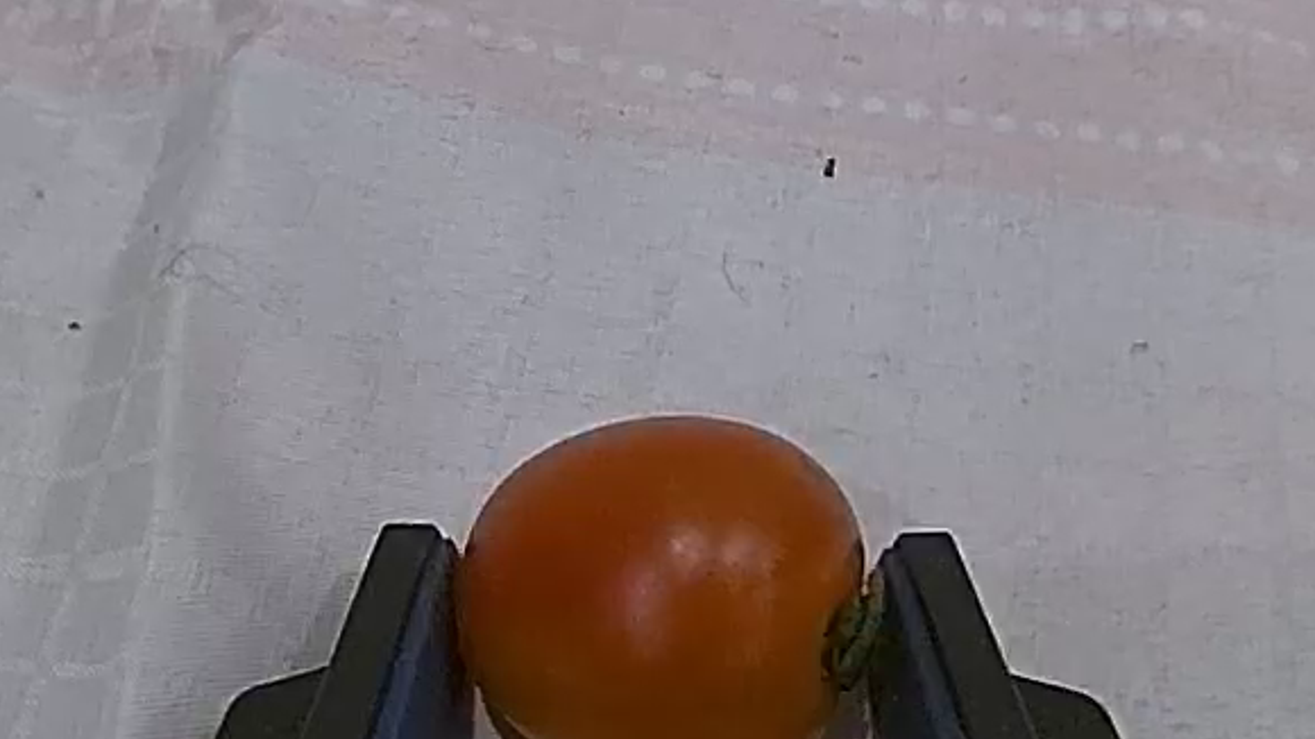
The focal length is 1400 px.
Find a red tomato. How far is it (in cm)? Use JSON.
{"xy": [660, 601], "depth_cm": 10.3}
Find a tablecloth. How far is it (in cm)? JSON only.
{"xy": [894, 30], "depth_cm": 17.8}
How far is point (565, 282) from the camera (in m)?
0.15
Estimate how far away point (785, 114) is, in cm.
16.8
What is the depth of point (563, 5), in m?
0.18
